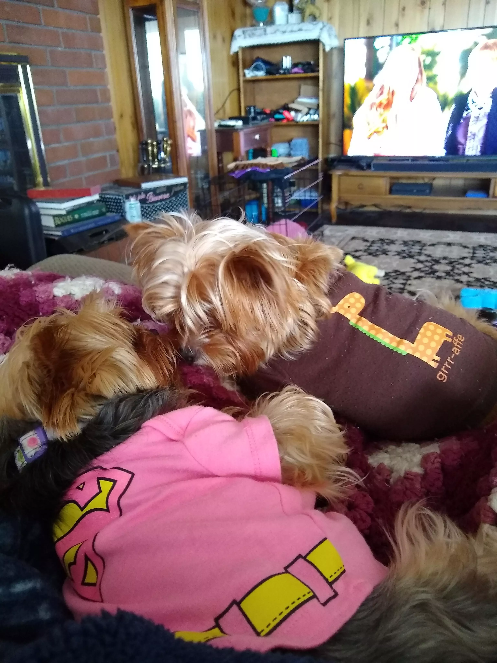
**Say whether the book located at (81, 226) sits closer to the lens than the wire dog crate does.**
yes

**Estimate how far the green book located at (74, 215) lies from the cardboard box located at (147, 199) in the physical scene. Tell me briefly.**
Straight line: 0.36 metres.

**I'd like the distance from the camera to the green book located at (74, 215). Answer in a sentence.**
Its depth is about 2.51 metres.

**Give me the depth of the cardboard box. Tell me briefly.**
Maybe 2.78 metres.

